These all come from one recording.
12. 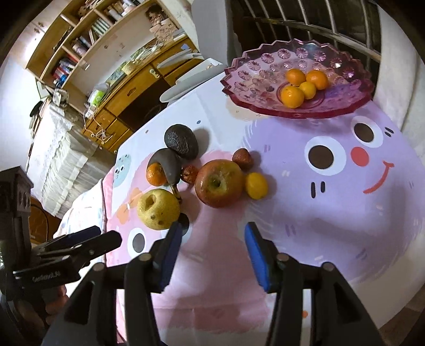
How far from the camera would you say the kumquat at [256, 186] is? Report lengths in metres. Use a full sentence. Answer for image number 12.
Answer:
Measured from the camera, the kumquat at [256, 186] is 0.20 meters away.
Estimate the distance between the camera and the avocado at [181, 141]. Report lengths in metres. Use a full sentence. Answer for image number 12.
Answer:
The z-distance from the camera to the avocado at [181, 141] is 0.28 meters.
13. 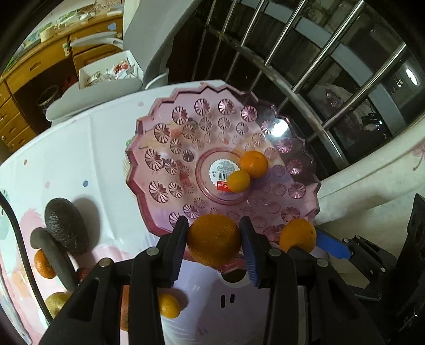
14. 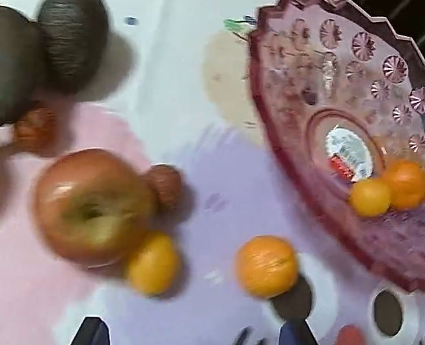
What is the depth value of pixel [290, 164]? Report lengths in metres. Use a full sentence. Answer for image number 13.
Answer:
The scene depth at pixel [290, 164] is 0.26 meters.
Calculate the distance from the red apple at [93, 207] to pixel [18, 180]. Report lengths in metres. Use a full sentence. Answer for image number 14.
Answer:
The direct distance between the red apple at [93, 207] and pixel [18, 180] works out to 0.08 meters.
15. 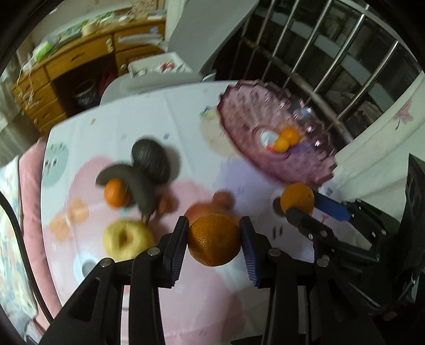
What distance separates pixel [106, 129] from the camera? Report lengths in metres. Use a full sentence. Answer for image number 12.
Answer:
The z-distance from the camera to pixel [106, 129] is 1.10 meters.
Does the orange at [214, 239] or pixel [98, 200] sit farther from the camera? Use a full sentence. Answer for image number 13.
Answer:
Of the pair the orange at [214, 239] and pixel [98, 200], the one farther out is pixel [98, 200].
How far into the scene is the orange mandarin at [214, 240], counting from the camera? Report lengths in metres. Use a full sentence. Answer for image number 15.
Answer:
The orange mandarin at [214, 240] appears at a camera distance of 0.10 meters.
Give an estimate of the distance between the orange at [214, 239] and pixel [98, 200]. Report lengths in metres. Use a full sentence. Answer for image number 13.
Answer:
The distance of the orange at [214, 239] from pixel [98, 200] is about 0.19 meters.
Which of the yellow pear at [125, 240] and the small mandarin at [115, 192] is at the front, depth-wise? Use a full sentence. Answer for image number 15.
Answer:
Comparing how far the yellow pear at [125, 240] and the small mandarin at [115, 192] are from the camera, the nearer is the yellow pear.
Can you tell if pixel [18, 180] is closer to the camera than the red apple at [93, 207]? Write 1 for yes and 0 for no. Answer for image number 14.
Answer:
0
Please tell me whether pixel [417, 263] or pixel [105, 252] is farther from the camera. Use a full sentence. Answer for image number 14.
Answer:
Of pixel [417, 263] and pixel [105, 252], the more remote from the camera is pixel [417, 263].
